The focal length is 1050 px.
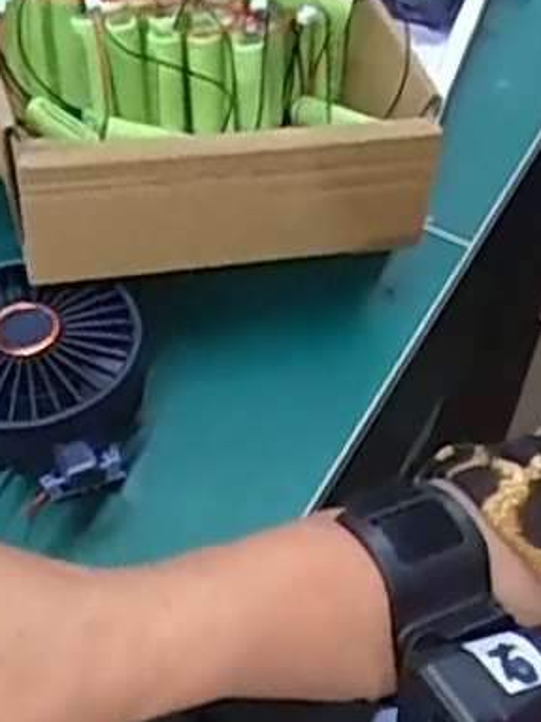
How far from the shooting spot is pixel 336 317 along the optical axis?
49.2cm

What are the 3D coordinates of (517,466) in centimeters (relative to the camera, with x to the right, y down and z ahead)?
(7.7, 3.3, 33.0)

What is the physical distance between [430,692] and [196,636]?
0.210ft

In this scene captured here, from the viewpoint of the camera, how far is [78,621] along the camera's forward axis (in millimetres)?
260

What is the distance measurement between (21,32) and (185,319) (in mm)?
138

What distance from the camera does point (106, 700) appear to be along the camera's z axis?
0.870ft

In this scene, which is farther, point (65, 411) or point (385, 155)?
point (385, 155)

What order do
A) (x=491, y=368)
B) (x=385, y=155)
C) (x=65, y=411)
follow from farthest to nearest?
(x=491, y=368)
(x=385, y=155)
(x=65, y=411)

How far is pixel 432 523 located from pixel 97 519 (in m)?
0.160

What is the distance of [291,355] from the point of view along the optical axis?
0.497 metres

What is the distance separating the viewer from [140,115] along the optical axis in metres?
0.464

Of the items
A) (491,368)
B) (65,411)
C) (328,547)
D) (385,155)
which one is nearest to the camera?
(328,547)

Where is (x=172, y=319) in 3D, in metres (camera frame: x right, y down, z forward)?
(-0.041, -0.017, 0.448)

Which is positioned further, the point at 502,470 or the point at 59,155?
the point at 59,155

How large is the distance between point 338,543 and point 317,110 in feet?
0.783

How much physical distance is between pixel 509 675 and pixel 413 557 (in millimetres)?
44

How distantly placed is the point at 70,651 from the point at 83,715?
20 mm

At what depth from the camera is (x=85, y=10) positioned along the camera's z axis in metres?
0.439

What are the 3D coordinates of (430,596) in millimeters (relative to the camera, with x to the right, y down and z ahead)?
(47, 69, 306)

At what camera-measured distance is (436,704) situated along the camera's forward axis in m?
0.269

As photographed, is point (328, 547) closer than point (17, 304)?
Yes

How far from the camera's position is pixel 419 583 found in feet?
1.001

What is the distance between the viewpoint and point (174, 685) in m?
0.276
